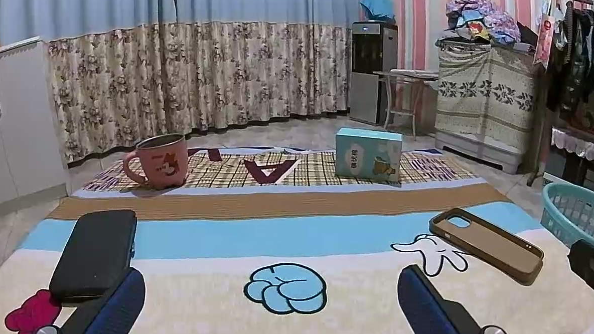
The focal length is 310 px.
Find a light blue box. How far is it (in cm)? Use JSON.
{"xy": [367, 155], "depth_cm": 48.1}
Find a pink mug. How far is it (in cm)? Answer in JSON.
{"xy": [158, 159], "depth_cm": 44.0}
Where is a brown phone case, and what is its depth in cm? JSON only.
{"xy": [487, 242], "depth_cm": 30.0}
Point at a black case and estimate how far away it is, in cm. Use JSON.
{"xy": [94, 253], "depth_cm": 27.9}
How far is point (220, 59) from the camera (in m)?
2.451
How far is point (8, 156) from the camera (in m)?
1.271
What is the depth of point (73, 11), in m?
1.642
